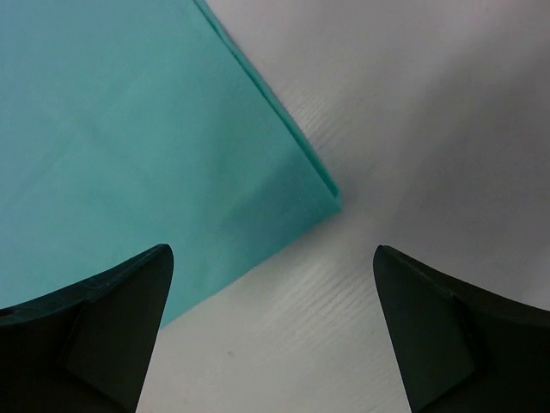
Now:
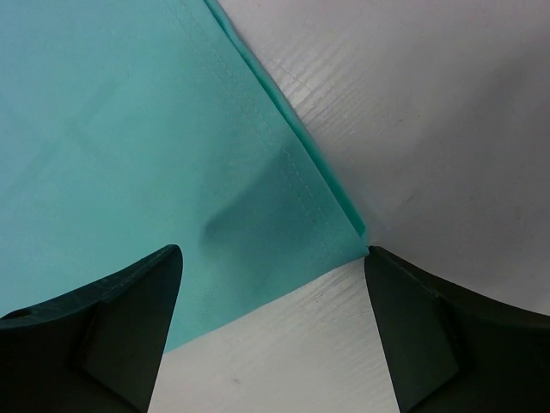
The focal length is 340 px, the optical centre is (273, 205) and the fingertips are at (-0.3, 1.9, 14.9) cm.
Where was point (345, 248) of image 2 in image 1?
[322, 208]
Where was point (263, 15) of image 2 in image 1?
[253, 17]
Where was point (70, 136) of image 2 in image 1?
[83, 129]
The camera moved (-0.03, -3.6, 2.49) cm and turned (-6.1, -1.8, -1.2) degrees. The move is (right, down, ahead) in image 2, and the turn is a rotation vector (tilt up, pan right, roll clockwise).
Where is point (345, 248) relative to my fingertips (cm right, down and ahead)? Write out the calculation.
Match in image 1: (322, 208)
Lens distortion: small
Without the rotation = (322, 208) rotated by (6.1, 1.8, 1.2) degrees = (334, 173)
Shift in y = 173 - 248 = -75 px
Pixels from centre = 173 - 205 = -32 px
Depth = (focal length · move down - pixels from centre · move ahead) / shift = (340 · (-3.6) - (-32) · 2.49) / (-75) = (-1224 - (-79.68)) / (-75) = -1144.32 / (-75) = 15.3 cm
Right of the camera = (x - centre x) · depth / focal length = (345 - 273) · 15.3 / 340 = 3.2 cm
Down from the camera = (y - centre y) · depth / focal length = (248 - 205) · 15.3 / 340 = 1.9 cm
From the fingertips = (right, down, depth) - fingertips = (3.2, 1.9, 15.3) - (-0.3, 1.9, 14.9) = (3.5, 0.0, 0.4) cm
If I closed now, would that point be between the fingertips? maybe
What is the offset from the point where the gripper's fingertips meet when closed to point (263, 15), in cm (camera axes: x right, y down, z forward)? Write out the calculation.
Match in image 1: (253, 17)
Lens distortion: small
Without the rotation = (253, 17) rotated by (6.1, 1.8, 1.2) degrees = (267, -33)
Shift in y = -33 - 15 = -48 px
Pixels from centre = -33 - 205 = -238 px
Depth = (focal length · move down - pixels from centre · move ahead) / shift = (340 · (-3.6) - (-238) · 2.49) / (-48) = (-1224 - (-592.62)) / (-48) = -631.38 / (-48) = 13.2 cm
Right of the camera = (x - centre x) · depth / focal length = (263 - 273) · 13.2 / 340 = -0.4 cm
Down from the camera = (y - centre y) · depth / focal length = (15 - 205) · 13.2 / 340 = -7.4 cm
From the fingertips = (right, down, depth) - fingertips = (-0.4, -7.4, 13.2) - (-0.3, 1.9, 14.9) = (-0.1, -9.3, -1.7) cm
If I closed now, would that point be between the fingertips? no
